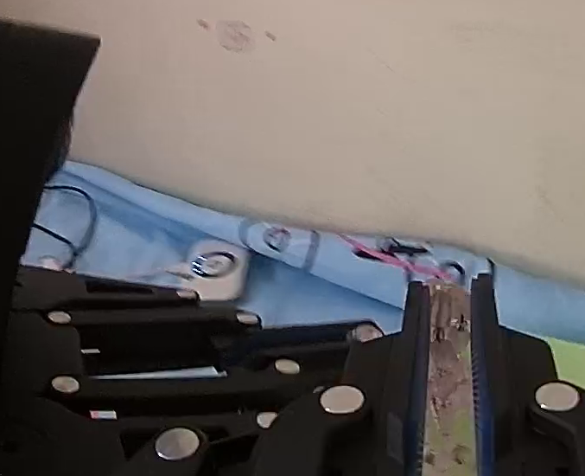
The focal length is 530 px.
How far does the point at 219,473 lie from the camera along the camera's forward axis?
7.6 centimetres

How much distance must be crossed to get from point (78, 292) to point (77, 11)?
50.8 centimetres

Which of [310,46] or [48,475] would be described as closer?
[48,475]

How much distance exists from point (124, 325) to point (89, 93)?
0.528 metres

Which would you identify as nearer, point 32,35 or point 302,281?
point 32,35

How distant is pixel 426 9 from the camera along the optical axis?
331 millimetres

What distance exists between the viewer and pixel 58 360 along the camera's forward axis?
0.122 m

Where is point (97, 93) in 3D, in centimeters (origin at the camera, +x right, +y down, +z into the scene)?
(-24.3, -15.9, 59.4)

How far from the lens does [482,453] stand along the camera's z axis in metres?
0.074

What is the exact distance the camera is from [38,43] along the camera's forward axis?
0.077m

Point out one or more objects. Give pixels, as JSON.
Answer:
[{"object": "beads", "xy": [449, 382]}]

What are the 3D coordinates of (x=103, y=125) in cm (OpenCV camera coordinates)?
(-23.8, -12.6, 61.4)

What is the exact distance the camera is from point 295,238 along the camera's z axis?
1.531 feet

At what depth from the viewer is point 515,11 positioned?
11.69 inches

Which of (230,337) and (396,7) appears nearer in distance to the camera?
(230,337)

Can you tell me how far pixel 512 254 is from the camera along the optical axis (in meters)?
0.392

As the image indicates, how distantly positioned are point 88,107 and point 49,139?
59.2 cm

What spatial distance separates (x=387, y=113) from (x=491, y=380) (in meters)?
0.334
